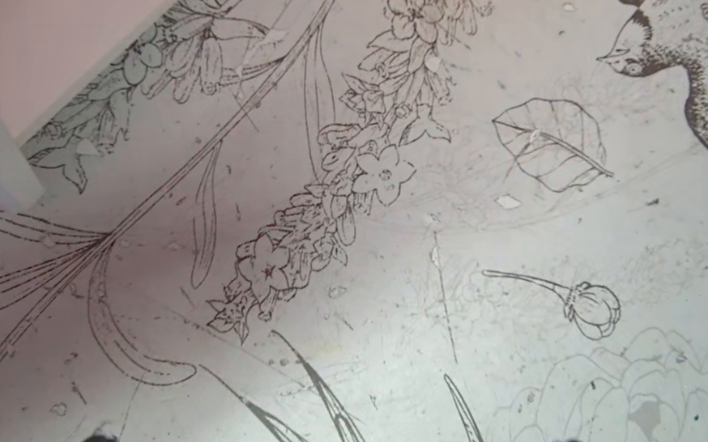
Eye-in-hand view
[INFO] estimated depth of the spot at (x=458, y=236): 20.2 centimeters
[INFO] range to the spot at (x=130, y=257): 18.3 centimeters
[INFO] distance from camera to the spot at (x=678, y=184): 21.6 centimeters
